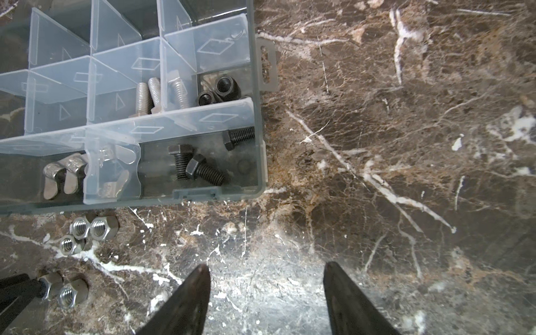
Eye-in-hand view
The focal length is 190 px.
**Question:** Suppose the bolt near 181,150 is dragged straight away from the hex nut near 51,280. Which way does it move in the camera's view, left or right?
**Answer:** right

**Question:** After a horizontal flip of the picture, which one should I tell a viewer is the rightmost, the bolt near 181,150 or the hex nut near 51,280?
**Answer:** the hex nut

